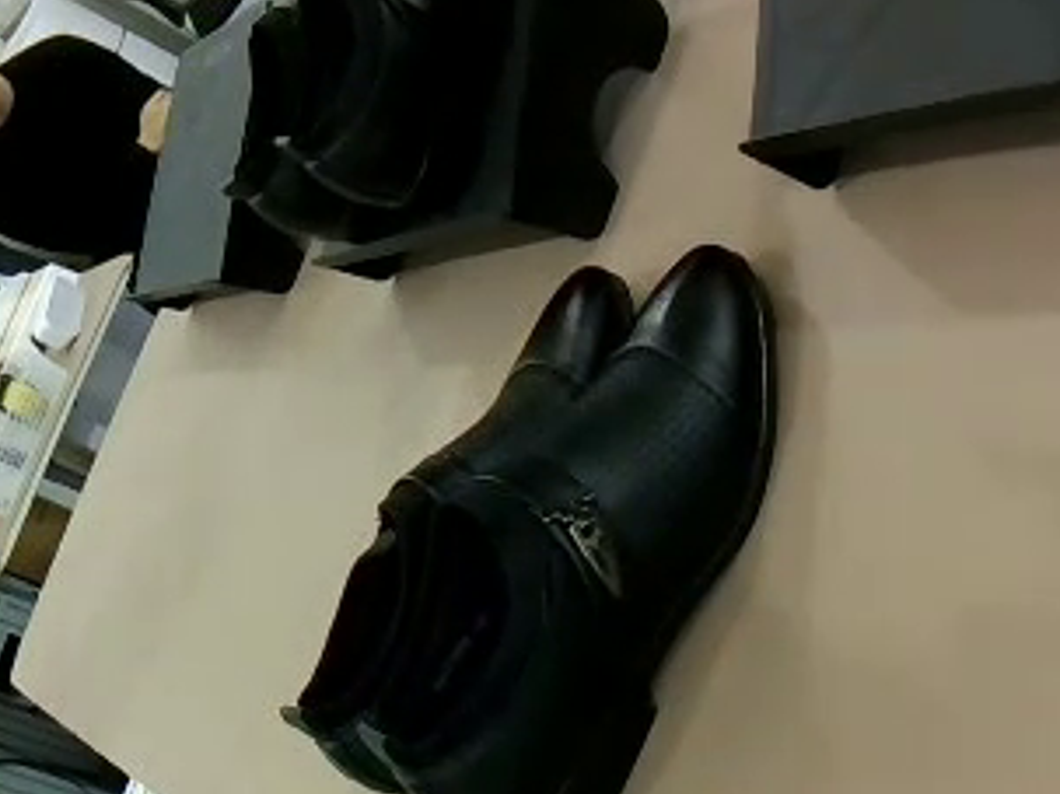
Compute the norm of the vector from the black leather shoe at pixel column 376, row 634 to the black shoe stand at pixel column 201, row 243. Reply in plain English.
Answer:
Straight-line distance, the black leather shoe at pixel column 376, row 634 to the black shoe stand at pixel column 201, row 243: 0.564 meters.
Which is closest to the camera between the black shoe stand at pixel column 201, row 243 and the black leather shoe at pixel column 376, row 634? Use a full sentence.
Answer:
Of the black shoe stand at pixel column 201, row 243 and the black leather shoe at pixel column 376, row 634, nearest the camera position is the black leather shoe.
